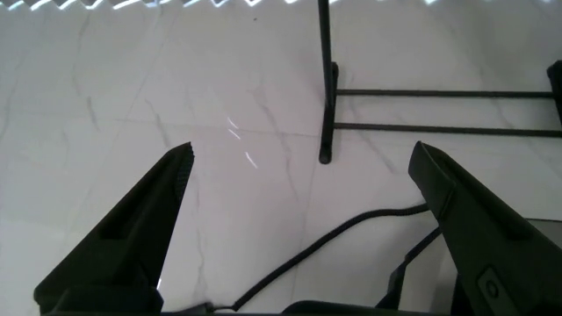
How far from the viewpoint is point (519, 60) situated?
3.177 feet

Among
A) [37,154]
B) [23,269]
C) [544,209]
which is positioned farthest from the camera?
[37,154]

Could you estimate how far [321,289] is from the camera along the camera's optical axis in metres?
0.78

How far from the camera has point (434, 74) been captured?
1000 millimetres

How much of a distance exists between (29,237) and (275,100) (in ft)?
3.26

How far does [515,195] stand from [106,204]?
127.7 centimetres

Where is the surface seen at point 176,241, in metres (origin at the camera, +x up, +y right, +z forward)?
(-0.256, -0.315, 0.887)

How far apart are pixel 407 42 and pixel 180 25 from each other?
39.13 inches

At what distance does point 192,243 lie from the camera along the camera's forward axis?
89.0cm

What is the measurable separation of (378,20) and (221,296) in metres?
1.15

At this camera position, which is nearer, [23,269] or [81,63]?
[23,269]

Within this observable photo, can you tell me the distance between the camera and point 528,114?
2.901ft

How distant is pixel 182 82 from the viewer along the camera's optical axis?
1181 mm

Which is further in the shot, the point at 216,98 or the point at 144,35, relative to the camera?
the point at 144,35

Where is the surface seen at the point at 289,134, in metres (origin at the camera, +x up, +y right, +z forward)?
(0.084, 0.036, 0.992)

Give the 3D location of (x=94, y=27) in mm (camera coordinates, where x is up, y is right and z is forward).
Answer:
(665, -931, 1437)

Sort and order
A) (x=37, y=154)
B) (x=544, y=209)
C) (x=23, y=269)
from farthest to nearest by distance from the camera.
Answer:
(x=37, y=154)
(x=23, y=269)
(x=544, y=209)

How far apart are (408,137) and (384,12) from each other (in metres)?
0.58

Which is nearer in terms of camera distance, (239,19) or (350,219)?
(350,219)

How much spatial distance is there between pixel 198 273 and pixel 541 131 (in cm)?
110.7

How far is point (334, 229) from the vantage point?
834 mm

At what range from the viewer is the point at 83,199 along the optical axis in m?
1.02

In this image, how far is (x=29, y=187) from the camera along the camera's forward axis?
109.0 cm
